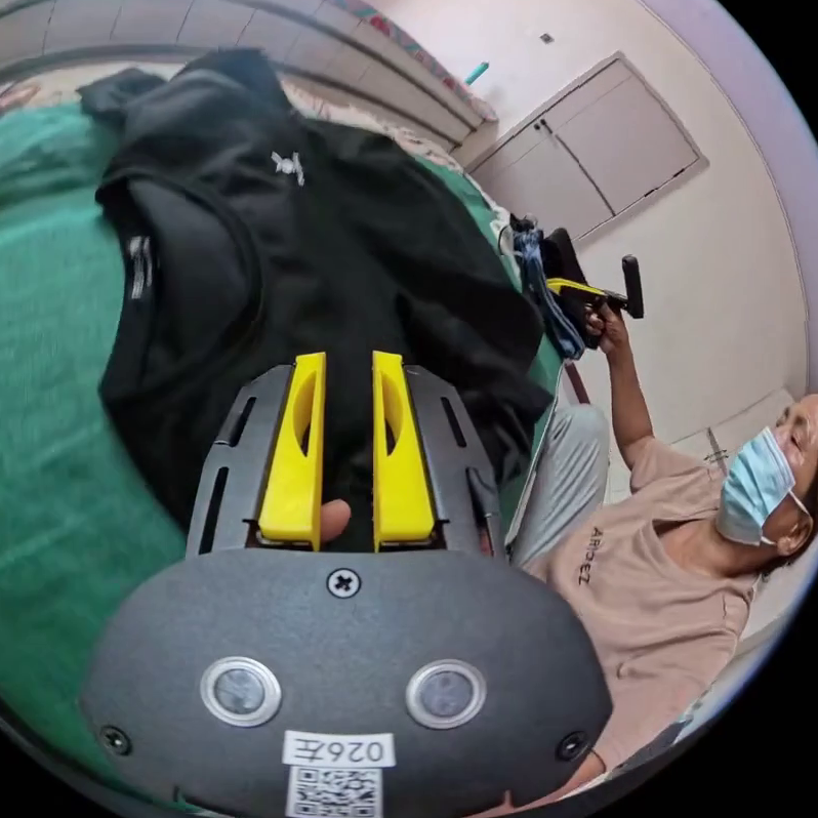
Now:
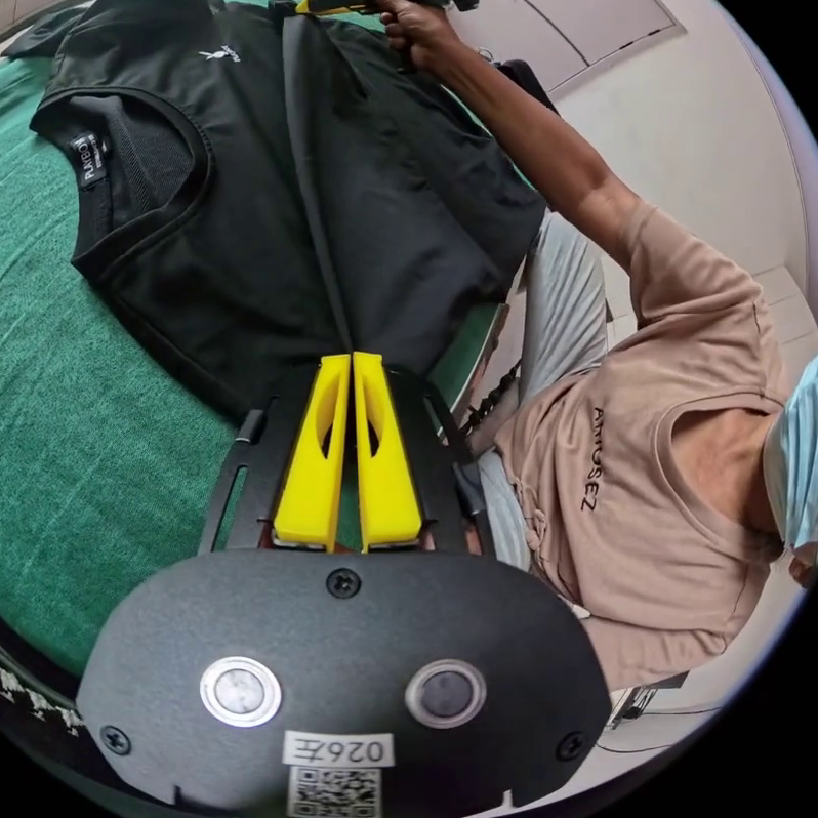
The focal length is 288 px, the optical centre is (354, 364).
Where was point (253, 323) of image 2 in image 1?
hidden
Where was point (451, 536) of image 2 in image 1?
on the gripper
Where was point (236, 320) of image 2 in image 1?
hidden
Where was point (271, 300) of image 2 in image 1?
hidden
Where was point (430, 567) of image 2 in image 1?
on the gripper
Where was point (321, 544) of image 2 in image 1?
on the gripper
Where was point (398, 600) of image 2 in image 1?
on the gripper
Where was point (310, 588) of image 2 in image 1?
on the gripper
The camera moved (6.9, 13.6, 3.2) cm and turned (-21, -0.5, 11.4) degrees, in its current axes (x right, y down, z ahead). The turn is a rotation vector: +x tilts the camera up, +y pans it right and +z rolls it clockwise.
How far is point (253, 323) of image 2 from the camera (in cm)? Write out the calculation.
Match in image 1: hidden, so can't triangulate
Depth ~ 20.2 cm
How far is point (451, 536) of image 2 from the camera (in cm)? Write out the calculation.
Match in image 1: it moves with the camera, so can't triangulate
Depth ~ 6.1 cm
